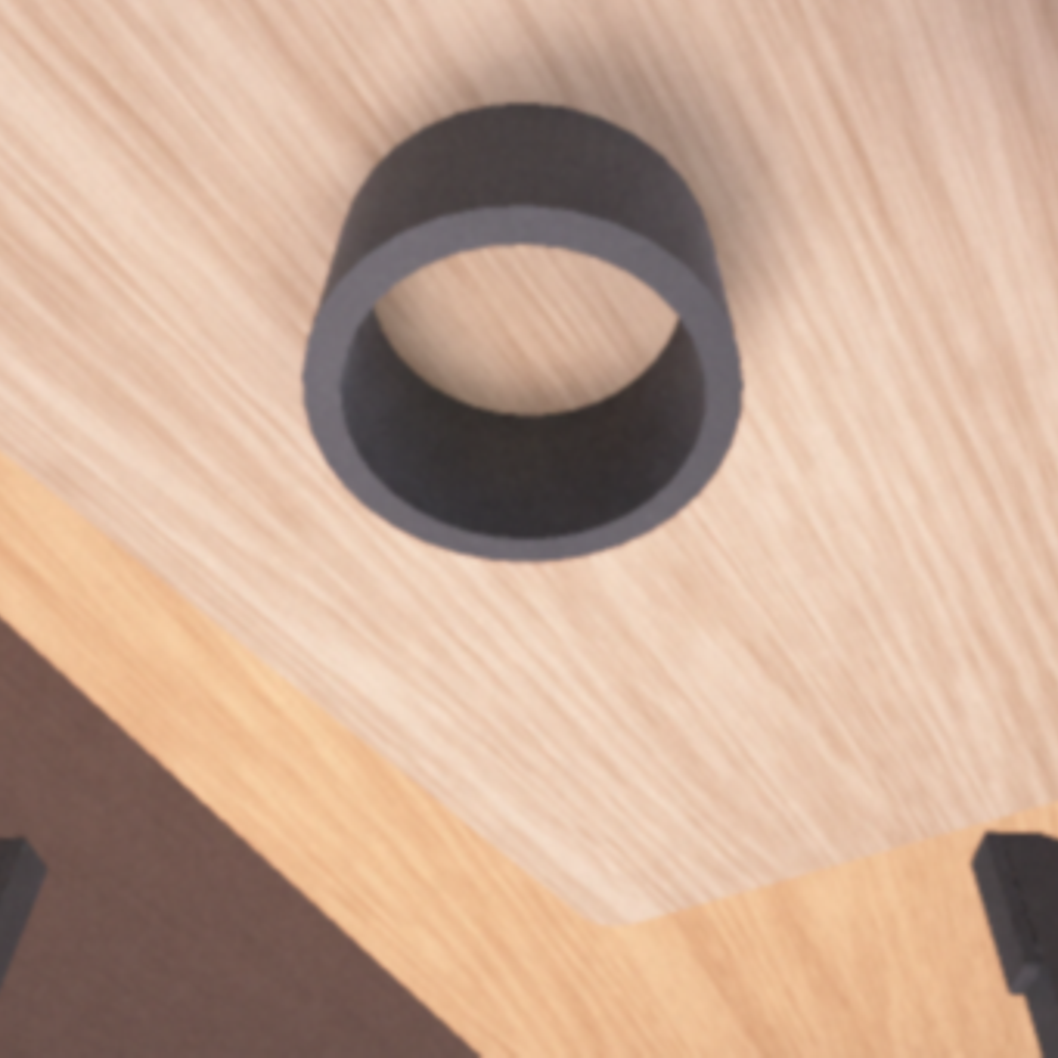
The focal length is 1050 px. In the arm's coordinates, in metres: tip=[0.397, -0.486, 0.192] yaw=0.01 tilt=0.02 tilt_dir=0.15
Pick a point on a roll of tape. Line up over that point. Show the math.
Roll of tape: at (519, 457)
Spot straight below the gripper: (526, 205)
Error right in the picture ~ -0.004 m
Error up in the picture ~ -0.060 m
Picture right, in the arm's axes = (cos(yaw), sin(yaw)) = (cos(0.01), sin(0.01)) = (1.000, 0.010)
Picture up, in the arm's axes = (-sin(yaw), cos(yaw)) = (-0.010, 1.000)
Move = error right * picture right + error up * picture up = -0.004 * (1.000, 0.010) + (-0.060) * (-0.010, 1.000) = (-0.003, -0.060) m
New position = tip + move = (0.397, -0.486) + (-0.003, -0.060) = (0.394, -0.546) m
Distance to move = sqrt((-0.003)**2 + (-0.060)**2) = 0.060 m
Lined up already (within 0.02 m)? 0.060 >= 0.02, so no
